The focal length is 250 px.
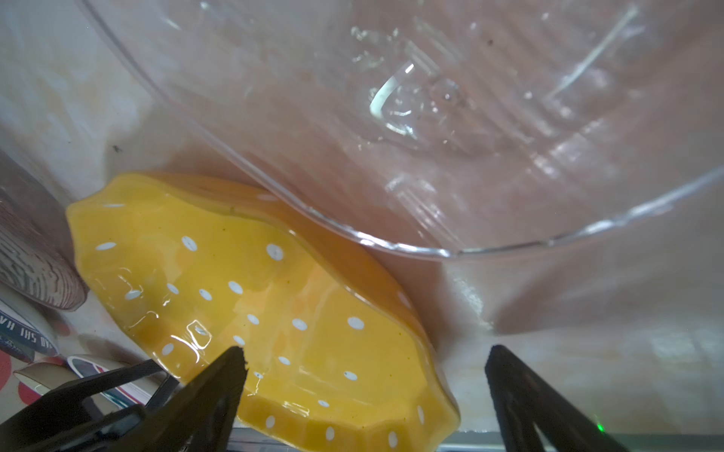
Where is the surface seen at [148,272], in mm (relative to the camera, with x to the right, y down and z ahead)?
(-114, 28, 133)

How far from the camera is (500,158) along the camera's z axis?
67mm

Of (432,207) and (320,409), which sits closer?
(432,207)

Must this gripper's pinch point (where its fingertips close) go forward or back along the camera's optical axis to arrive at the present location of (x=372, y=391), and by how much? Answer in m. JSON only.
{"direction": "forward", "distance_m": 0.039}

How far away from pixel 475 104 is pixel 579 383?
113mm

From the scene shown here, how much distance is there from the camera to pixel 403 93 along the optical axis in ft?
0.215

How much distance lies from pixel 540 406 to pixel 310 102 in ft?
0.324

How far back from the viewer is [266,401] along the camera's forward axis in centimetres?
17.7

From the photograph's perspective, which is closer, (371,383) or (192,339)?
(371,383)

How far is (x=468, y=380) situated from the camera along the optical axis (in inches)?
4.79

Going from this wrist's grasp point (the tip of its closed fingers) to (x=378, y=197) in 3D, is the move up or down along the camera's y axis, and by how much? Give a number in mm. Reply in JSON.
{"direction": "up", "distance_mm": 56}

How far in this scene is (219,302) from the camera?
0.133 m

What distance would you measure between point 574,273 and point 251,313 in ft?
0.445

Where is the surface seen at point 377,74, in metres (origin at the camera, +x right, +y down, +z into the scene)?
(0.003, -0.034, 0.065)

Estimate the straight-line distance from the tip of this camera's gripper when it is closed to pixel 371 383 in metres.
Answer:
0.046

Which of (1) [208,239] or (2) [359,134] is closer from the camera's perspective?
(2) [359,134]

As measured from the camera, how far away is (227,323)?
0.462ft

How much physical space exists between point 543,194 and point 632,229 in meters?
0.024

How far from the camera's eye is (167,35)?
0.077 m

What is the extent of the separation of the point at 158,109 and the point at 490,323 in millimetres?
146

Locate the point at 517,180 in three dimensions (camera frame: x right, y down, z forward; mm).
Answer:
(41, -9, 68)

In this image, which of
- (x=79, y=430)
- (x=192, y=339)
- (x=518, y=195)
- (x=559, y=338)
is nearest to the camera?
(x=518, y=195)

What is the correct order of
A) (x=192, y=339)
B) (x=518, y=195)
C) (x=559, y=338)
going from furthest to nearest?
(x=192, y=339) > (x=559, y=338) > (x=518, y=195)

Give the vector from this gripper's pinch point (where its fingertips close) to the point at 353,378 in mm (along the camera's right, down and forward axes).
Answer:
(-5, 29, 38)

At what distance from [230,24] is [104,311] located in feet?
0.941

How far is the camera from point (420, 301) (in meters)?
0.104

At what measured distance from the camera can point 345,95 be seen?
70 mm
